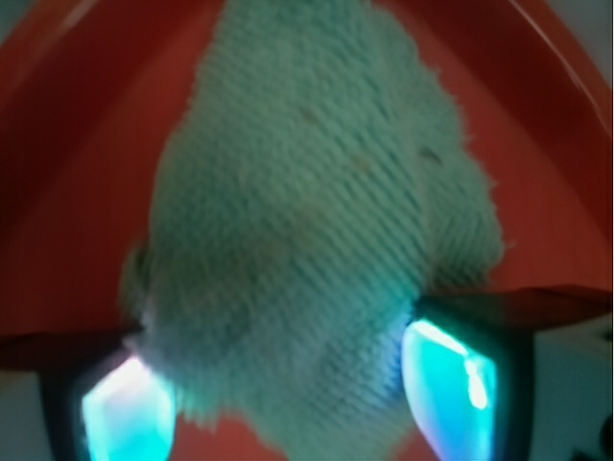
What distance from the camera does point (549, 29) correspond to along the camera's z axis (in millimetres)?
60

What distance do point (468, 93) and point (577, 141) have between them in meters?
0.03

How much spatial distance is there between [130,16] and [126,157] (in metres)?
0.03

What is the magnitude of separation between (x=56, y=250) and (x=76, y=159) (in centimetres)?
1.9

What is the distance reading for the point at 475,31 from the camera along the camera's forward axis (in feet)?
0.21

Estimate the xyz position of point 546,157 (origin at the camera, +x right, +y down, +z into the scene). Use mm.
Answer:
(63, -19, 73)

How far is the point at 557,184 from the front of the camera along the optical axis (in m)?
0.07

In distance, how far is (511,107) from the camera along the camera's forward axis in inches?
2.77

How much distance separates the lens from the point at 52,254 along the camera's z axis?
0.06 metres

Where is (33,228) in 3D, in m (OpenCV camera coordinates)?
(-0.053, -0.001, 0.061)

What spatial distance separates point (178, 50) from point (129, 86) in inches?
0.49

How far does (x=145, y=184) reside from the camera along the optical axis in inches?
2.47

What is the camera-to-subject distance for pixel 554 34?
0.06 metres

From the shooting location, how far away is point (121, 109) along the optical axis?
6.2 cm

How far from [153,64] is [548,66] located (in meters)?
0.09

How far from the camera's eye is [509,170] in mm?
72

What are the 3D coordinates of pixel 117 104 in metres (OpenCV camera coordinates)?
(-0.035, -0.026, 0.062)

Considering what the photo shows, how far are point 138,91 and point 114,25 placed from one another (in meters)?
0.01
